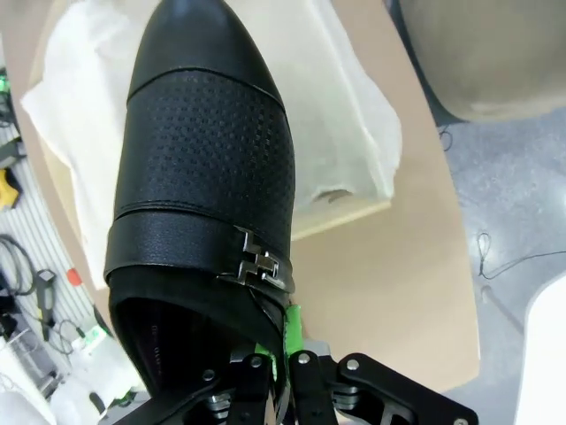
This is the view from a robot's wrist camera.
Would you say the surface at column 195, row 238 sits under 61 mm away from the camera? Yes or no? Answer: No.
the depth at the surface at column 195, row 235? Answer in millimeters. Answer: 92 mm.
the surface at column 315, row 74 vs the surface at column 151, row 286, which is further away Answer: The surface at column 315, row 74.
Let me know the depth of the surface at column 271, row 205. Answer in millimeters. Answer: 111 mm.
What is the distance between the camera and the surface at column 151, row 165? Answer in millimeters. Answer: 100 mm.
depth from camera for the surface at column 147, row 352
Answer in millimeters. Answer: 103 mm.
